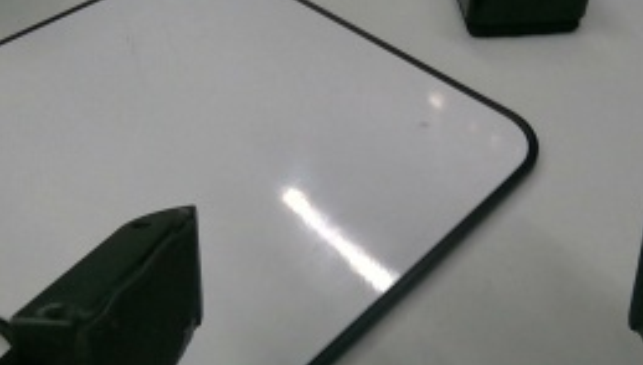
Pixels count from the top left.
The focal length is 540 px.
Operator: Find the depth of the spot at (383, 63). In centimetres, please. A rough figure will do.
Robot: I'd say 21 centimetres.
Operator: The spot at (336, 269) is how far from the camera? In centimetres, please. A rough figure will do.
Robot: 15 centimetres, roughly.
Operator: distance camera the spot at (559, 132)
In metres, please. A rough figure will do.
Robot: 0.18 metres from the camera.
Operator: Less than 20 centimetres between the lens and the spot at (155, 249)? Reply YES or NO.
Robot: YES.
